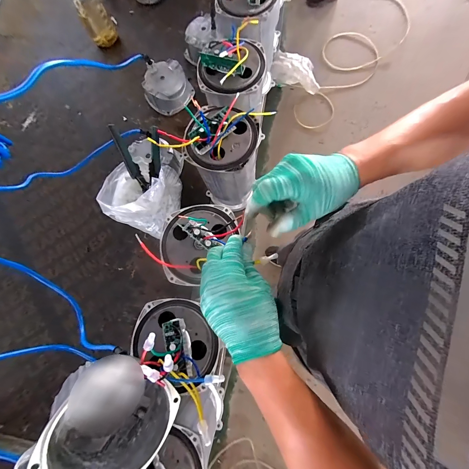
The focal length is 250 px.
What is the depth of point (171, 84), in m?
0.670
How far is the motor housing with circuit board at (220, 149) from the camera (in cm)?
53.3
